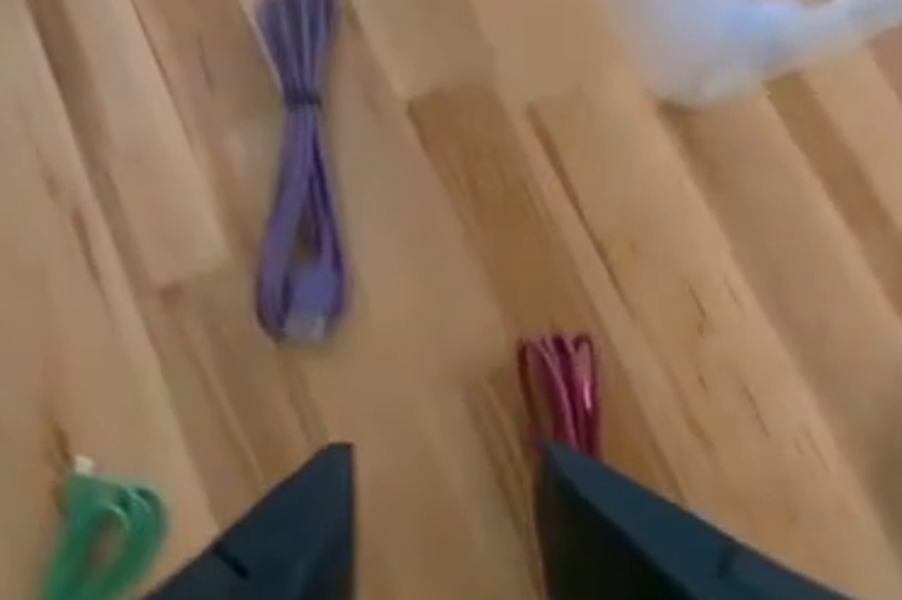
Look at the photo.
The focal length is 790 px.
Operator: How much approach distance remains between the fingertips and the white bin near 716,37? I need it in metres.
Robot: 0.213
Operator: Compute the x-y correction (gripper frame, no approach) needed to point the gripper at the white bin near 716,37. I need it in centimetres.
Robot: right: 11.2, up: 5.9
